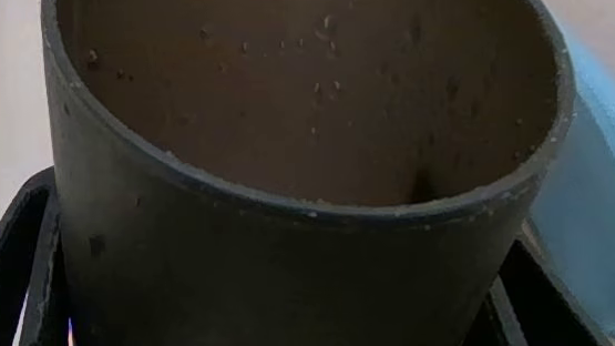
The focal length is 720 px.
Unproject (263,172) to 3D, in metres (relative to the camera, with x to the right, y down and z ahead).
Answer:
(-0.010, 0.000, 0.158)

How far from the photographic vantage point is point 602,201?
0.670 m

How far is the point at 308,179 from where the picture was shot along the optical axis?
15.6 centimetres

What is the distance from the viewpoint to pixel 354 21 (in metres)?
0.143

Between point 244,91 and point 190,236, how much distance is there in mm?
75

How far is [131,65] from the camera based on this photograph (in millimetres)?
133

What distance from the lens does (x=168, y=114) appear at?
14.5 cm

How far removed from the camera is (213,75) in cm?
14.7

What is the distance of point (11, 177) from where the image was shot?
0.648ft

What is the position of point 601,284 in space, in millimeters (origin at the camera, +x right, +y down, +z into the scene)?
(257, 102, 698)

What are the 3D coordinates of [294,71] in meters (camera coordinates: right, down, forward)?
(-0.003, -0.020, 0.150)

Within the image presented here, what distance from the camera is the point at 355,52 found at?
145 millimetres

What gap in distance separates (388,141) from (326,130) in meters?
0.015

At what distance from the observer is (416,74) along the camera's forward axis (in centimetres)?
13.7
